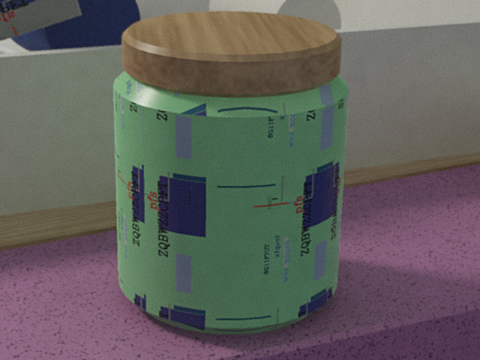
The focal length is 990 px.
- please estimate depth for the jar at (229, 169)
A. 23 cm
B. 33 cm
- B. 33 cm
- How far does pixel (280, 149) lie from the point of view of this shot?
A. 150 cm
B. 316 cm
C. 34 cm
D. 71 cm
- C. 34 cm
- Say whether pixel (100, 305) sits closer to the lens than pixel (91, 151) does.
A. No
B. Yes
- B. Yes
- Estimate the camera's range to pixel (358, 61).
A. 34 cm
B. 51 cm
- B. 51 cm
- How far from the camera would you say pixel (196, 137) is?
A. 8 cm
B. 16 cm
C. 69 cm
D. 33 cm
- D. 33 cm
